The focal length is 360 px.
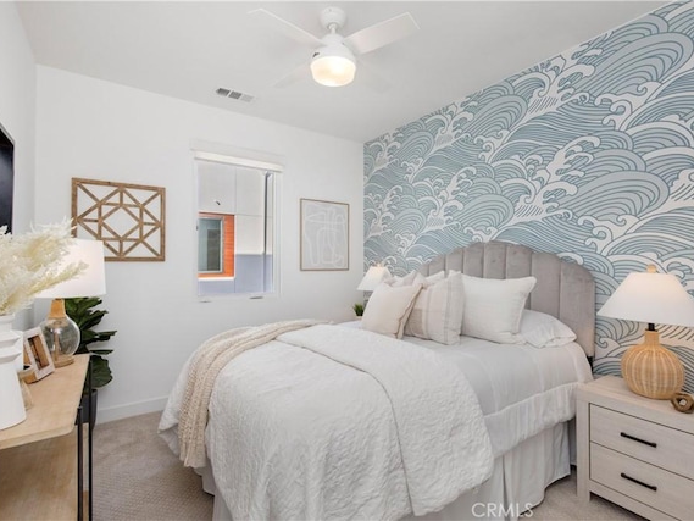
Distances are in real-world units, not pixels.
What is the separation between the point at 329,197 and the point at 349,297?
120 cm

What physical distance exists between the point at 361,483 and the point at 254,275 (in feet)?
9.02

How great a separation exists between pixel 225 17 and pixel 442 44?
1390 mm

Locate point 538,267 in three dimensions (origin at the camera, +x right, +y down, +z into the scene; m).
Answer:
(1.36, 0.05, 2.58)

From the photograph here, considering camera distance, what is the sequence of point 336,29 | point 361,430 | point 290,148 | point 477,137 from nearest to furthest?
1. point 361,430
2. point 336,29
3. point 477,137
4. point 290,148

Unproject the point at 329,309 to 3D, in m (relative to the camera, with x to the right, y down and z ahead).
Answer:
(-0.20, 0.56, 4.14)

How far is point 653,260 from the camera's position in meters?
2.14

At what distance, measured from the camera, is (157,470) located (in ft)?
7.20

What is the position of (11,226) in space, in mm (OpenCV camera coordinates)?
(-1734, -177, 1850)

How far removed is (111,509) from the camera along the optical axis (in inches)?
72.4

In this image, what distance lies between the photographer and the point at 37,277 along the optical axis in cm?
113

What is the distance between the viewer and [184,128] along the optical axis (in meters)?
3.24

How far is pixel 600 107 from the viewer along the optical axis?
7.80 feet

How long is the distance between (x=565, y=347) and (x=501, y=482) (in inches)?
36.5

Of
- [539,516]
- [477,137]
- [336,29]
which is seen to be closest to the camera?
[539,516]

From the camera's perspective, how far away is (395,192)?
3966 mm

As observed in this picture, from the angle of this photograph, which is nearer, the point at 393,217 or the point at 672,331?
the point at 672,331

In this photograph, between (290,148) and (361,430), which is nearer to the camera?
(361,430)

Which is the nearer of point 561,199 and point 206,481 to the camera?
point 206,481

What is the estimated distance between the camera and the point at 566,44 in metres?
2.47

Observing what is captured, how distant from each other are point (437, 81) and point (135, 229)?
9.06 ft

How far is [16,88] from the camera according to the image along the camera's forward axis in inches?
82.3

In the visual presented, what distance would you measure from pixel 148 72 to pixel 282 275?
2090 mm
